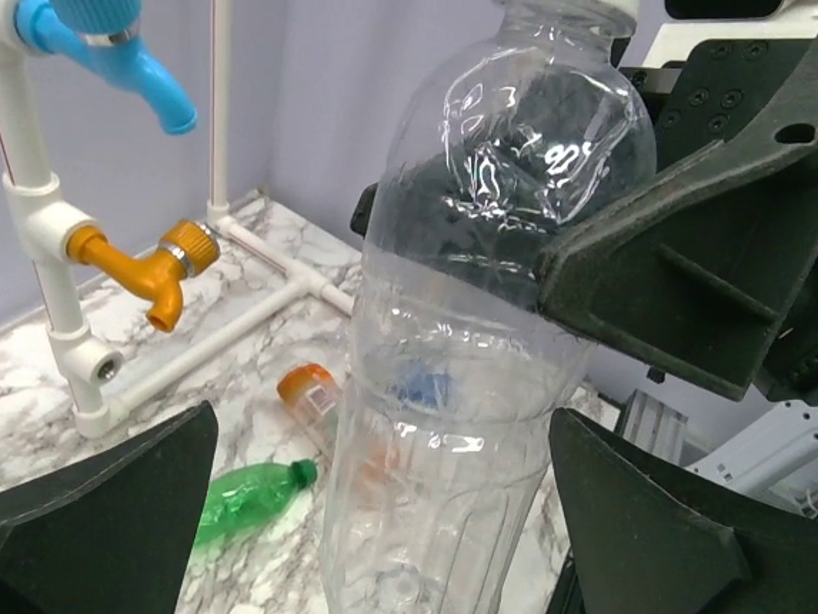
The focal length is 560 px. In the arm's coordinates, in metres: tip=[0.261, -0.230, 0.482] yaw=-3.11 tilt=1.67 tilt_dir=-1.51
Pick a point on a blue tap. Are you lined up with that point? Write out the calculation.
Blue tap: at (119, 49)
Going straight down, the gripper lands at: (382, 420)
Error right in the image: about -0.136 m
Error up in the image: about 0.193 m
Image right, in the arm's axes = (cos(yaw), sin(yaw)) = (cos(-3.11), sin(-3.11)) = (-1.000, -0.032)
Image up, in the arm's axes = (-sin(yaw), cos(yaw)) = (0.032, -1.000)
Move = error right * image right + error up * image up = -0.136 * (-1.000, -0.032) + 0.193 * (0.032, -1.000) = (0.142, -0.189) m
New position = tip + move = (0.261, -0.230) + (0.142, -0.189) = (0.403, -0.419) m
Length of the move = sqrt(0.142^2 + (-0.189)^2) = 0.236 m
Lined up (within 0.02 m)? 0.236 >= 0.02, so no
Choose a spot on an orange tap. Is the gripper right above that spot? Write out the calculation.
Orange tap: at (162, 270)
Going straight down, the gripper lands at: (382, 420)
Error right in the image: about -0.132 m
Error up in the image: about 0.224 m
Image right, in the arm's axes = (cos(yaw), sin(yaw)) = (cos(-3.11), sin(-3.11)) = (-1.000, -0.032)
Image up, in the arm's axes = (-sin(yaw), cos(yaw)) = (0.032, -1.000)
Move = error right * image right + error up * image up = -0.132 * (-1.000, -0.032) + 0.224 * (0.032, -1.000) = (0.139, -0.220) m
New position = tip + move = (0.261, -0.230) + (0.139, -0.220) = (0.400, -0.450) m
Length of the move = sqrt(0.139^2 + (-0.220)^2) = 0.260 m
Lined up (within 0.02 m)? 0.260 >= 0.02, so no
